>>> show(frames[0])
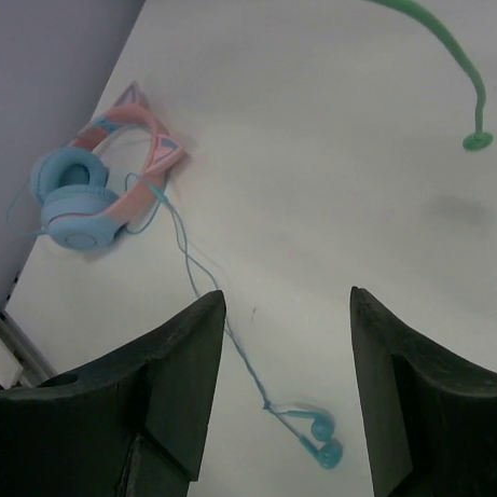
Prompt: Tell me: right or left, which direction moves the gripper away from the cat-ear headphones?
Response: right

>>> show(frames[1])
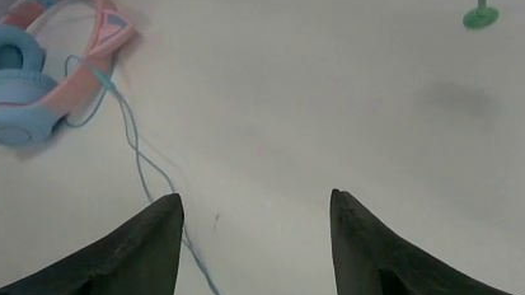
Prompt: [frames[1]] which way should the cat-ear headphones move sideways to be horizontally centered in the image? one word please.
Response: right

